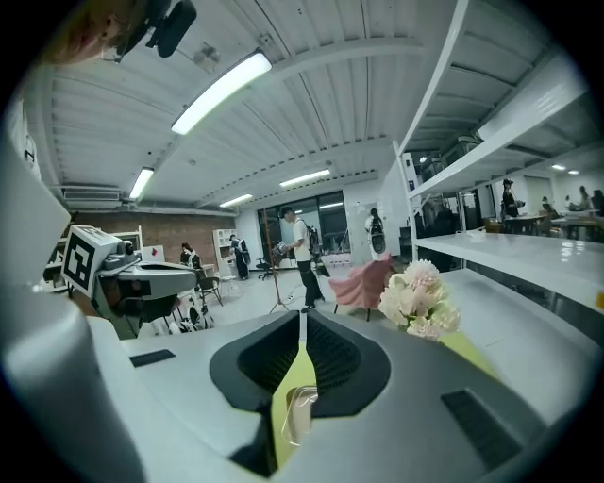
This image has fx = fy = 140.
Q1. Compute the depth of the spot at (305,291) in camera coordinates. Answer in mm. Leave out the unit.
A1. 2987

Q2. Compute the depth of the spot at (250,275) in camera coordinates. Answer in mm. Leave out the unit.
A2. 4923

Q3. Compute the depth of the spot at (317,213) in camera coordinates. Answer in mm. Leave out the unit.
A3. 4778

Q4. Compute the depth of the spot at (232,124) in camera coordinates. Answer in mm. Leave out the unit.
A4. 1603

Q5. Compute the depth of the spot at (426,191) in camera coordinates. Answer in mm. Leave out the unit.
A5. 880

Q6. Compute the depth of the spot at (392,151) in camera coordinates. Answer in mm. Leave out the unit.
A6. 2533

